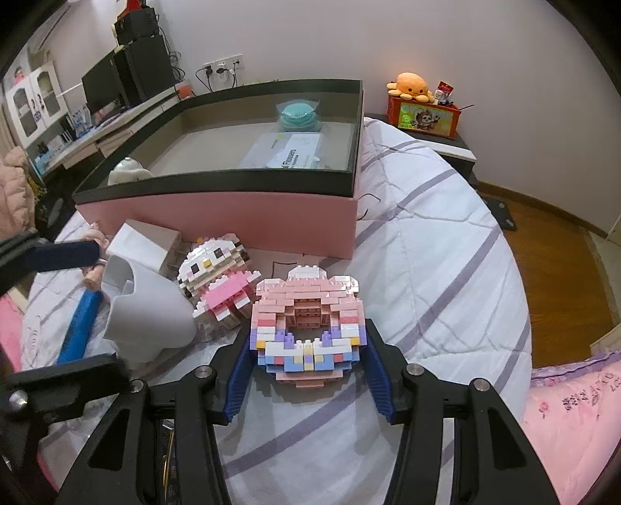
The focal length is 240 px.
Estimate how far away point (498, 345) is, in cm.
9.6
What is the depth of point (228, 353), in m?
0.087
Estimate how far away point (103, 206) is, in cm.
14.8
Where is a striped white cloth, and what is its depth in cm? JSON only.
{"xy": [434, 267], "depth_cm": 12.9}
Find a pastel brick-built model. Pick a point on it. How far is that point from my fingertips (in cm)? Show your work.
Where the fingertips would meet: at (307, 332), depth ≈ 12.9 cm
Pastel brick-built model: at (307, 300), depth ≈ 10.4 cm
Forward = object depth - fingertip depth = 10.4 - 12.9 = -2.5 cm
Right of the fingertips ≈ 0.0 cm
Down from the fingertips ≈ -2.1 cm
Straight-line distance = √(forward² + right² + down²) = √((-2.5)² + 0.0² + (-2.1)²) = 3.3 cm
